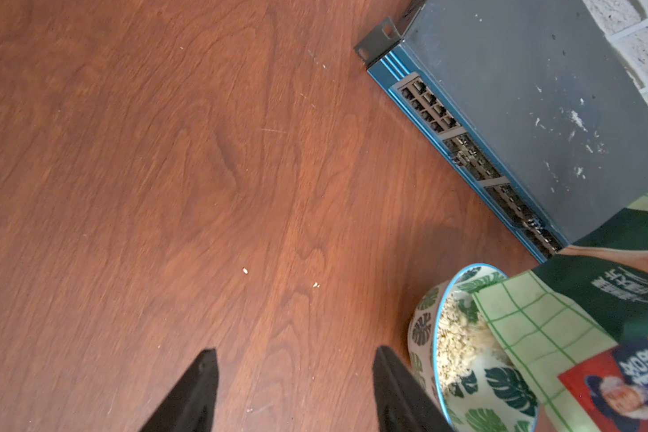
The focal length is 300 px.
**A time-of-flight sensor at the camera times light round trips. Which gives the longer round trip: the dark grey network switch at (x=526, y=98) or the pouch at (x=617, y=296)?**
The dark grey network switch

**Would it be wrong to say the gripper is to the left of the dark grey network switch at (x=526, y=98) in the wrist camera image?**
No

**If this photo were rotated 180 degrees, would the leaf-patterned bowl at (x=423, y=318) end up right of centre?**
No

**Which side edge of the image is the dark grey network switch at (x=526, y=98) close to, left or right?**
Right

